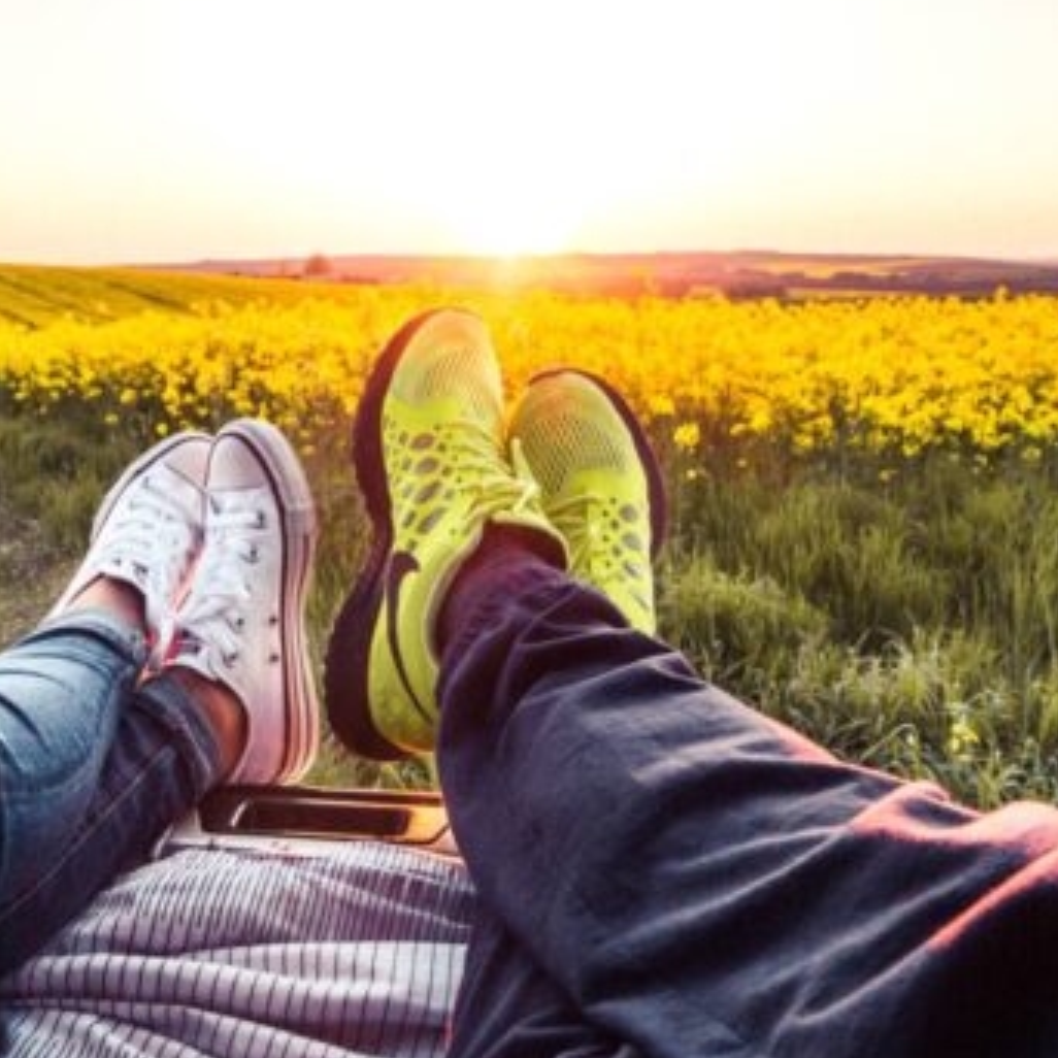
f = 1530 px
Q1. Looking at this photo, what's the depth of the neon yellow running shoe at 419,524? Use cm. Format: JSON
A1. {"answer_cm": 96.3}

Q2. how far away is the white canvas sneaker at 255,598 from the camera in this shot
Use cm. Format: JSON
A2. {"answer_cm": 91.1}

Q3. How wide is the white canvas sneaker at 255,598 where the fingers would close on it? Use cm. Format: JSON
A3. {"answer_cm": 7.7}

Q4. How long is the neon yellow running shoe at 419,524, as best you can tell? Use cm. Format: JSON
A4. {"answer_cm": 29.2}

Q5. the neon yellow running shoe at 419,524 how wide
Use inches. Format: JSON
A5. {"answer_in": 5.1}

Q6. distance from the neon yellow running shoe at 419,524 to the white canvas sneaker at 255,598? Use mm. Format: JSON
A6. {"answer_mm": 120}

